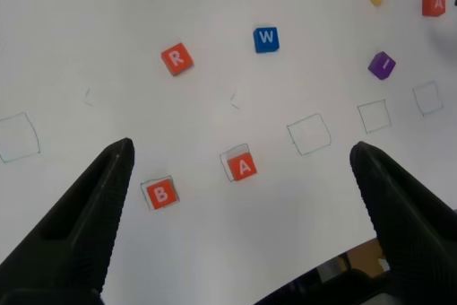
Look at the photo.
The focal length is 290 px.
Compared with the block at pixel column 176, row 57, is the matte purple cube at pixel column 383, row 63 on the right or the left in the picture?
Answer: Right.
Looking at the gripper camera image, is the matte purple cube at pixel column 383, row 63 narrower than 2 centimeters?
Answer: No.
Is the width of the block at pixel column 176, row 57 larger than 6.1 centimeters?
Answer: No.
